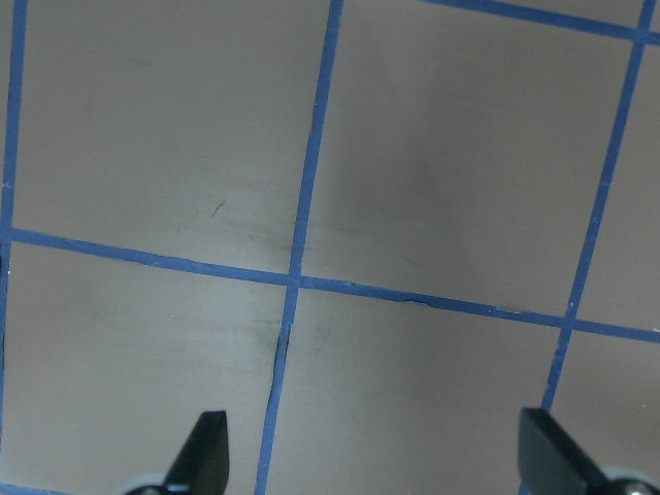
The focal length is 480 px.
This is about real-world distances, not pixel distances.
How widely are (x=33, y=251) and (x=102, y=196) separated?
0.076 m

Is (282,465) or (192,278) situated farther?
(282,465)

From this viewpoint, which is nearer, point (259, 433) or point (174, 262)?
point (174, 262)

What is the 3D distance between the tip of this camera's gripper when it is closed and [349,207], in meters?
0.251

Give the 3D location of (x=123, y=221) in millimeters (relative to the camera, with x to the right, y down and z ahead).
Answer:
(-175, -21, 394)

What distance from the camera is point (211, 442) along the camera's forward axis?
0.128m

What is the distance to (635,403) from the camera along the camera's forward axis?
42.8 centimetres

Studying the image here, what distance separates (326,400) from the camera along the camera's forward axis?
42.3 centimetres

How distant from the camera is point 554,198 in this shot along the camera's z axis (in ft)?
1.298

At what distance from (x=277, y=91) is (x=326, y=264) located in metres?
0.145

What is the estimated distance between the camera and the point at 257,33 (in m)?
0.370

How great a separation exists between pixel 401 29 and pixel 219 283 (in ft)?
0.828

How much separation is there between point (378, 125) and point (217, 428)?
29.9cm

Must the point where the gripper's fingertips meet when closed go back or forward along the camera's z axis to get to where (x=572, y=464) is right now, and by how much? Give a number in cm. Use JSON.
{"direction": "back", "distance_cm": 4.7}

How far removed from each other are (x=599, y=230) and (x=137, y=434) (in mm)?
440

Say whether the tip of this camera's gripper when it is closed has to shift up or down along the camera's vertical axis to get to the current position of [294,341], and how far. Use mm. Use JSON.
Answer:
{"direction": "down", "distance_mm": 24}

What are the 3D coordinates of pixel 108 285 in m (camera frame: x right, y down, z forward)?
(-0.191, 0.033, 0.403)

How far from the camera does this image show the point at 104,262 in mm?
400

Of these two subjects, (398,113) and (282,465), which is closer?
(398,113)

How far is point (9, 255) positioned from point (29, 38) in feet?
0.574

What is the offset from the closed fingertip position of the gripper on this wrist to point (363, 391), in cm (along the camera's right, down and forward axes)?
(1.4, 7.0, 26.2)

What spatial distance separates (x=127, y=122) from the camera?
38.1 centimetres

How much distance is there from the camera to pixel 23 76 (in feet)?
1.226

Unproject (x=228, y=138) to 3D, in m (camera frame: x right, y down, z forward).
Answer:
(-0.085, -0.087, 0.384)

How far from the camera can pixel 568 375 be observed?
16.65 inches
